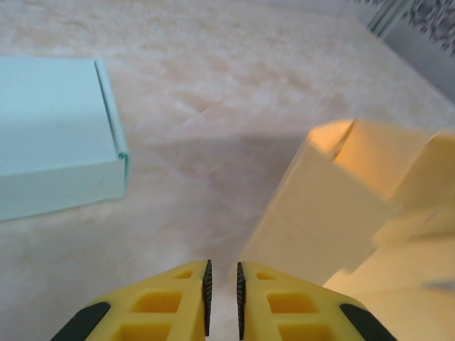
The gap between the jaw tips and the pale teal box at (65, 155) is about 12 cm.
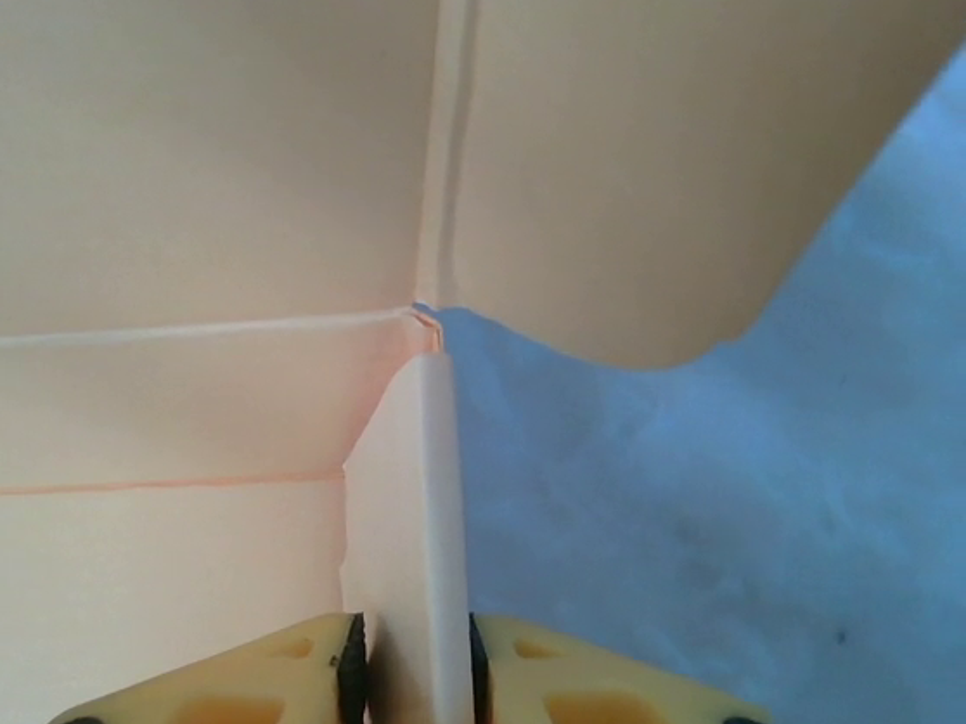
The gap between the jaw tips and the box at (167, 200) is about 7 cm.
